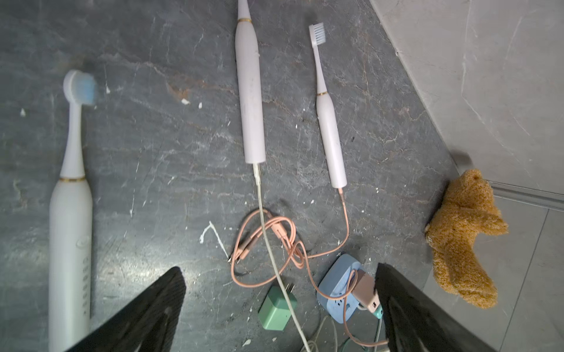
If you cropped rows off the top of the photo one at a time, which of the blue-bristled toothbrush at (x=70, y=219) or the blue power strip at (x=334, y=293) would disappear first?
the blue-bristled toothbrush

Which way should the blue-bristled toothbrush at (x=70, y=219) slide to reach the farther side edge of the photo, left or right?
right

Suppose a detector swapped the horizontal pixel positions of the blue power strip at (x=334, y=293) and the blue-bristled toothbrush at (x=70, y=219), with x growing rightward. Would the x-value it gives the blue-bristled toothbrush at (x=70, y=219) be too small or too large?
too large

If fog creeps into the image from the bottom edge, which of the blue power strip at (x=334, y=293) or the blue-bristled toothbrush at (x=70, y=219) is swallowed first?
the blue power strip

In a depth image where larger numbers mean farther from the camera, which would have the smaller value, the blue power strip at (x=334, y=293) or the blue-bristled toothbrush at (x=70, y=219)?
the blue-bristled toothbrush

